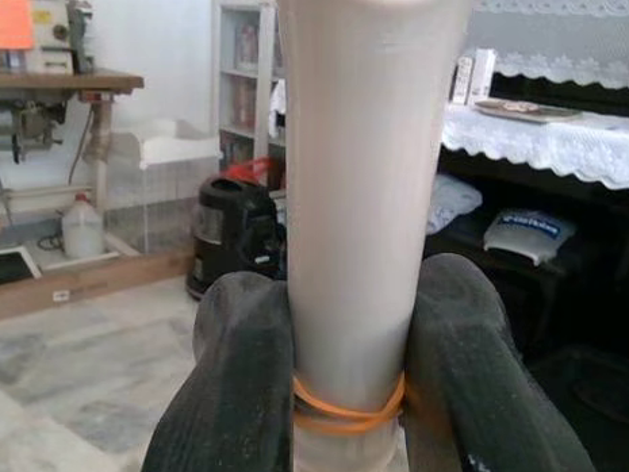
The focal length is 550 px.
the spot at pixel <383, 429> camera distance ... 0.09 m.
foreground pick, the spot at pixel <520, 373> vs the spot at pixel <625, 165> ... The spot at pixel <520, 373>.
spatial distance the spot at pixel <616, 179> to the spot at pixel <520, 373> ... 1.33 m.
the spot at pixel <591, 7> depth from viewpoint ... 1.41 m.
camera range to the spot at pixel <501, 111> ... 1.35 m.
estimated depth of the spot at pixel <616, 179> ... 1.23 m.
